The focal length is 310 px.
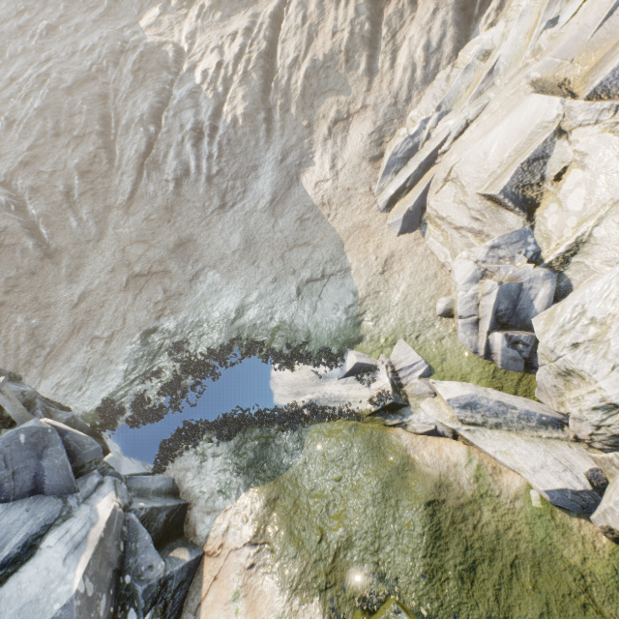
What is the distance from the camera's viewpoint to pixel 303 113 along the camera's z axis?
24.5m

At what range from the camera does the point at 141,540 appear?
344 inches

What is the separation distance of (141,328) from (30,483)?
38.8ft

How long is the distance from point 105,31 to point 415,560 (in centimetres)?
5883

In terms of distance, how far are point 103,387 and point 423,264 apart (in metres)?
18.9

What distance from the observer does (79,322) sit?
2111cm

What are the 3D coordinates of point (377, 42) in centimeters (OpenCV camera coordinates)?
(538, -2112, 2444)

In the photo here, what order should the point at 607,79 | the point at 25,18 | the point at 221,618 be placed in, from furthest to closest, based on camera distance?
the point at 25,18
the point at 607,79
the point at 221,618

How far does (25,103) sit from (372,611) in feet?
167

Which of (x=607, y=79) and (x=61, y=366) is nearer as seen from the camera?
(x=607, y=79)

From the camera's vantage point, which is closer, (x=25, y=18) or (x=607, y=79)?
(x=607, y=79)

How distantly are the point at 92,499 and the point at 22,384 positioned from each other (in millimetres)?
7692

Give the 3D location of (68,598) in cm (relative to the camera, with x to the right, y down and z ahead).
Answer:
(-475, 568, 609)

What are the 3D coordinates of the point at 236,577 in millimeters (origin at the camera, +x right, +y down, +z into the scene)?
(-1974, 7256, 8367)

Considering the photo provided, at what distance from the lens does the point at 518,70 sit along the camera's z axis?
14.2 m

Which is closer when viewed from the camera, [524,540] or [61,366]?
[524,540]

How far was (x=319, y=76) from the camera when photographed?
2492 cm

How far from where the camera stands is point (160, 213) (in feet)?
80.7

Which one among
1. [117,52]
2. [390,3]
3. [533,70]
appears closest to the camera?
[533,70]

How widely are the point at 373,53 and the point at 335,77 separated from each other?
3.42 m

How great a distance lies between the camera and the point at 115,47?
36375 millimetres

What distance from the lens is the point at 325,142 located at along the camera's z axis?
901 inches

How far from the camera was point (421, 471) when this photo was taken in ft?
30.9
